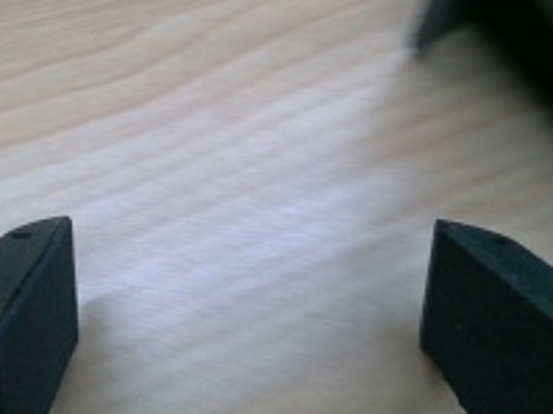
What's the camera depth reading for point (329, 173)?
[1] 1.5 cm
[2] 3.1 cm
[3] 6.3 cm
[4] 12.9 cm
4
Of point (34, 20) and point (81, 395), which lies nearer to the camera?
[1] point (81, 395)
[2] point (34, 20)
1
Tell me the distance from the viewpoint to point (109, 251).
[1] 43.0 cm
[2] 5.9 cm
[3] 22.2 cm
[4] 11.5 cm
4
